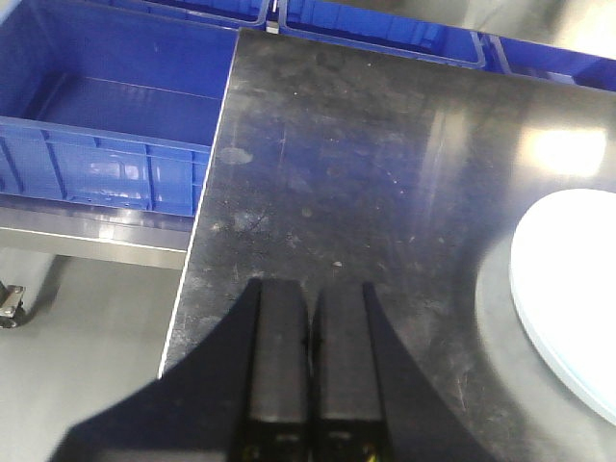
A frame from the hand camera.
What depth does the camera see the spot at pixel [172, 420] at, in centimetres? The camera is 6.6cm from the spot at pixel [172, 420].
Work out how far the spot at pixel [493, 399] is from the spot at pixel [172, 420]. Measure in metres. Close to 0.239m.
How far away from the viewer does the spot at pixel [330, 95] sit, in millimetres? 406mm, roughly.
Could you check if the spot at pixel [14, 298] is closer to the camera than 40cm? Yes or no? no
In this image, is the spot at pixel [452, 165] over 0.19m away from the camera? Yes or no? yes
